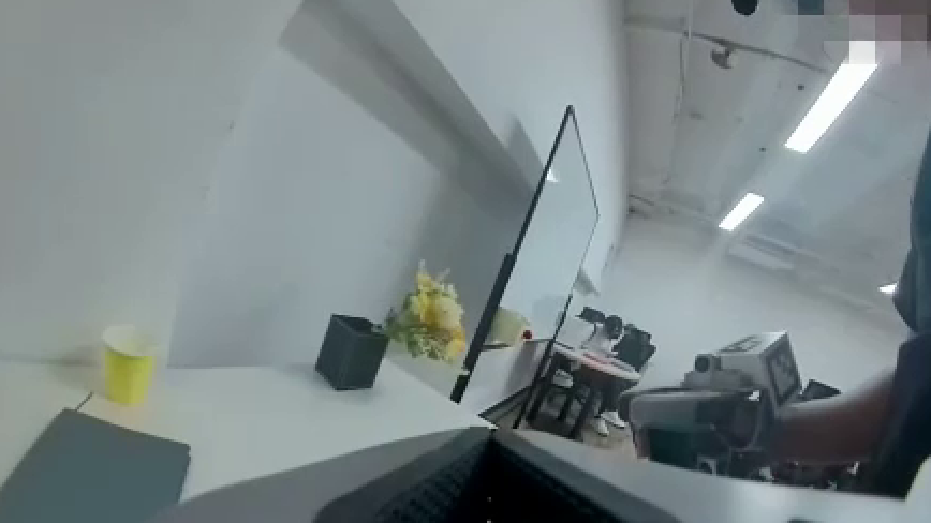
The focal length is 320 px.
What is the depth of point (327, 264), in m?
0.78
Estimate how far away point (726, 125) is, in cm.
262.3
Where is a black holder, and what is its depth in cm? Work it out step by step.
Position in the image: (355, 346)
Opposite edges: (321, 344), (381, 364)
Size in pixels = sqrt((381 - 321)**2 + (364 - 344)**2) = 63 px
True size ~ 11.9 cm
Distance = focal length * true size / size in pixels = 320 * 11.9 / 63 = 60.4 cm
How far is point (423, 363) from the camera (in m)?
1.39
